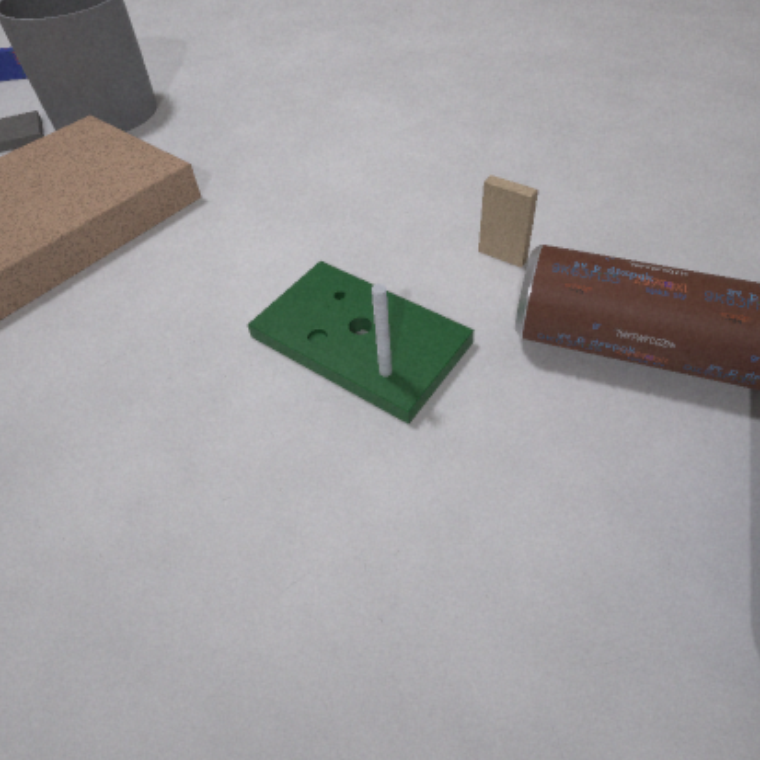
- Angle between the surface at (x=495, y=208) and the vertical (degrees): 0°
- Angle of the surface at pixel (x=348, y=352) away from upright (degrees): 90°
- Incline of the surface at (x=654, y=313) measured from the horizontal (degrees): 45°
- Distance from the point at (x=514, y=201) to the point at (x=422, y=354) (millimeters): 109 mm
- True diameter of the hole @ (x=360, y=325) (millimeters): 13 mm
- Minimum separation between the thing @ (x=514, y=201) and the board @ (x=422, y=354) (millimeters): 71 mm
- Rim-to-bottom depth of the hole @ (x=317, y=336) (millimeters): 3 mm
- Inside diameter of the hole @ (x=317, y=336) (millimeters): 11 mm
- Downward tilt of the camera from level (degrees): 52°
